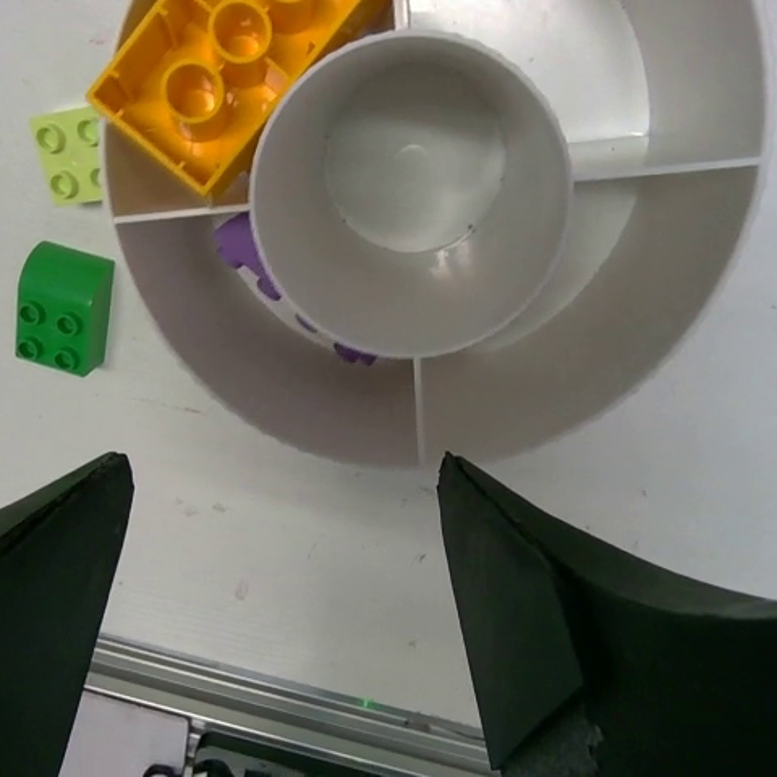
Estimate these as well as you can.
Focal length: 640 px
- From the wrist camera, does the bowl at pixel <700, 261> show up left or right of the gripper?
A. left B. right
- B
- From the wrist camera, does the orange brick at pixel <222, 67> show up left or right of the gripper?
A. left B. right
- A
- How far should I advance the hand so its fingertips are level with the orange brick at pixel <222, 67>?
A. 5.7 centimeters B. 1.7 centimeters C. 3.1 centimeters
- A
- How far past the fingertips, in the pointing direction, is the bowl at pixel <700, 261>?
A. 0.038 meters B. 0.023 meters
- A
